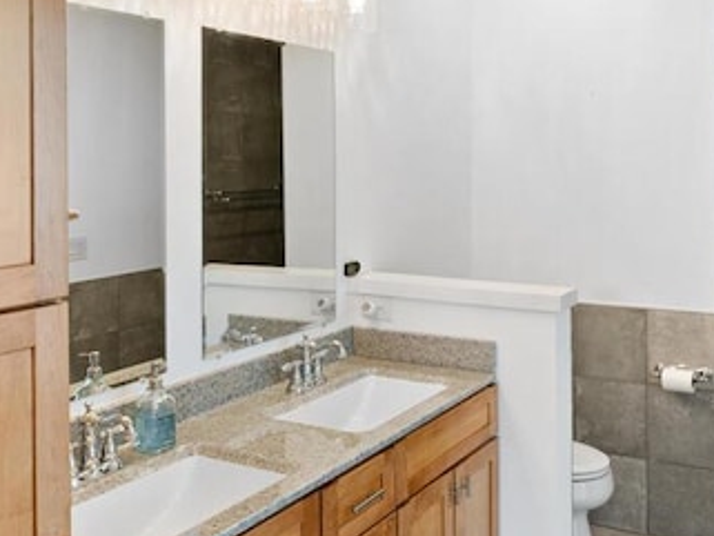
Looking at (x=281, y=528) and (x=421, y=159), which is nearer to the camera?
(x=281, y=528)

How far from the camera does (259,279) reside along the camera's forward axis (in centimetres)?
261

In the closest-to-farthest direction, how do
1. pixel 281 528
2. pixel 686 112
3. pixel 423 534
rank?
pixel 281 528, pixel 423 534, pixel 686 112

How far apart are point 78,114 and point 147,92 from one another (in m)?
0.22

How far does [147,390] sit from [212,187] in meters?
0.61

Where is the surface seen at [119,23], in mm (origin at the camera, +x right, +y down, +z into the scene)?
(-545, -566, 2132)

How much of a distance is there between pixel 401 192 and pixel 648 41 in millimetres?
1113

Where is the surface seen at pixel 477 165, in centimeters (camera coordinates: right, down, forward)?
(51, -43, 375)

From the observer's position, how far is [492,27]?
145 inches

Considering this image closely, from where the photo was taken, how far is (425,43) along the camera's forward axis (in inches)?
134

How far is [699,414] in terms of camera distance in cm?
328

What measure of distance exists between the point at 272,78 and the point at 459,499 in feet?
4.29

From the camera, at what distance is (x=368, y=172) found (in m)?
3.09

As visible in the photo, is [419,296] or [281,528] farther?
[419,296]

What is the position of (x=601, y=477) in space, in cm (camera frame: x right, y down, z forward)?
(84, 71, 297)

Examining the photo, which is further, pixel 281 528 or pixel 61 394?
pixel 281 528

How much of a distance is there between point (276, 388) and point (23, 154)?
1.54 meters

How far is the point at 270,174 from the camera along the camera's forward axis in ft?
8.84

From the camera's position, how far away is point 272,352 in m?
2.62

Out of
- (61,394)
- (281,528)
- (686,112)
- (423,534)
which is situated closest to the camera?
(61,394)

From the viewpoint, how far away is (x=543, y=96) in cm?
357

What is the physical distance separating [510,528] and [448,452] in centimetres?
48

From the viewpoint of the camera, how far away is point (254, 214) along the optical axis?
8.60 feet
